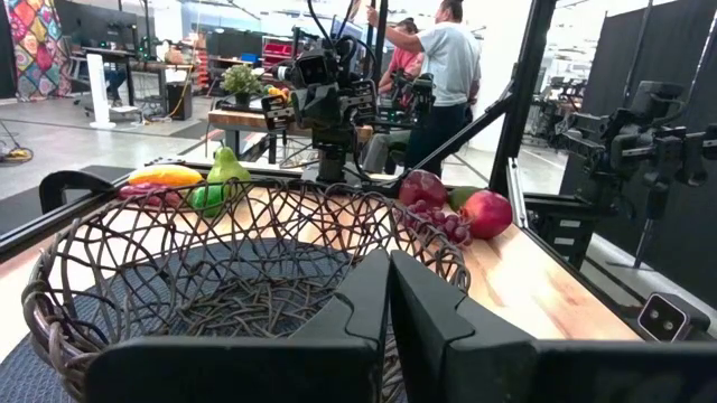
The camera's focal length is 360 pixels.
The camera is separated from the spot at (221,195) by 60.5cm.
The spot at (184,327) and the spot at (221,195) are 31.1cm apart.
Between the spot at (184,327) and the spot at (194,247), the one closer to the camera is the spot at (184,327).
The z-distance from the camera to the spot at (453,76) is 242.2cm.
